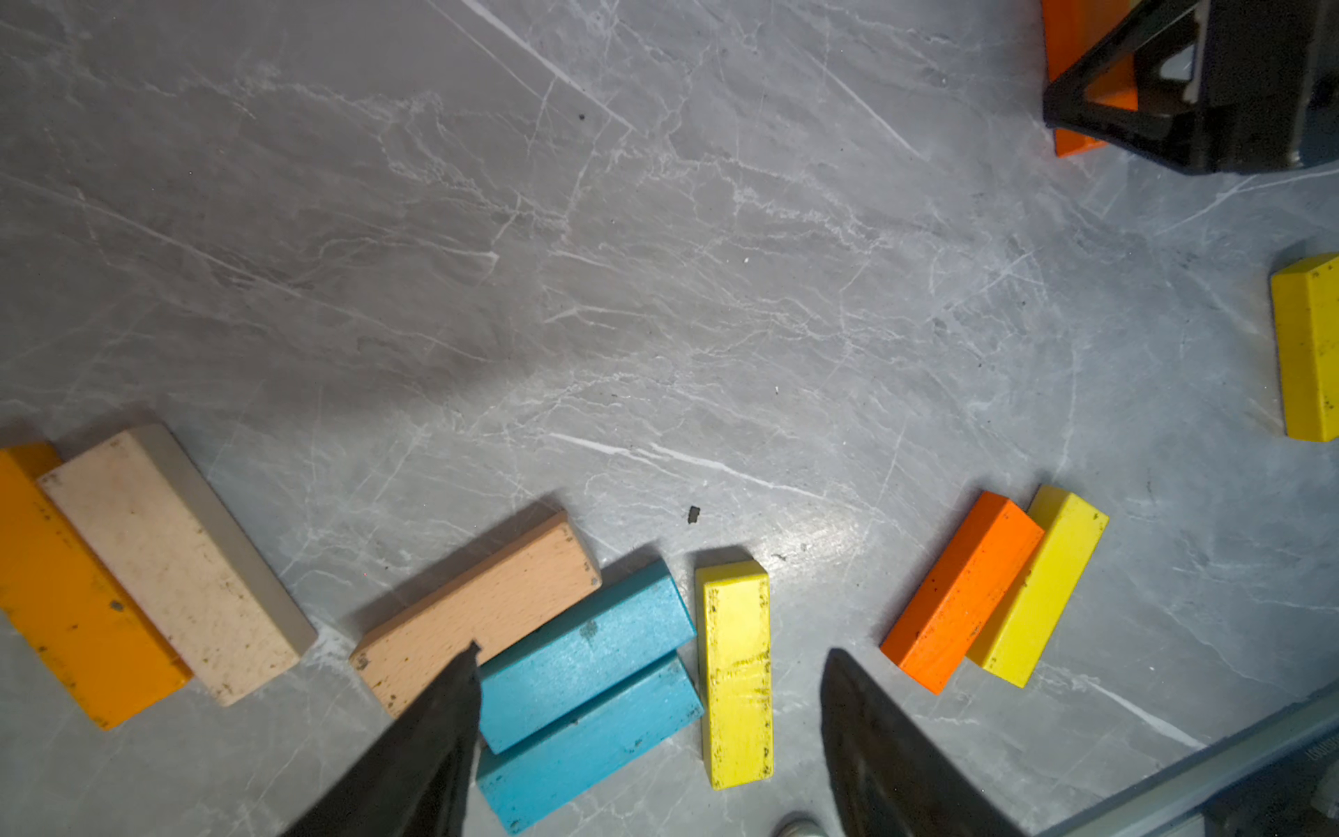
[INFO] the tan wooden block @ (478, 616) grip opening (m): 0.032
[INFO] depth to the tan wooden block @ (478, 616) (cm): 17.3
